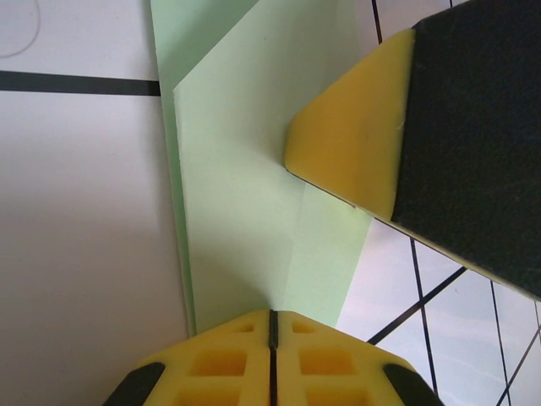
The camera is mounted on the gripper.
Point (314, 54) and point (327, 369): which of them is farther from the lens? point (314, 54)
How far from the camera would you say point (521, 66) is? Answer in centimeters. 5.0 cm
Where in the image do you see any sheet, and how far from the camera (in centimeters)? Answer "skip" if you can't see it. (245, 194), 9.7 cm
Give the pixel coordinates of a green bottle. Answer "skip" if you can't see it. skip
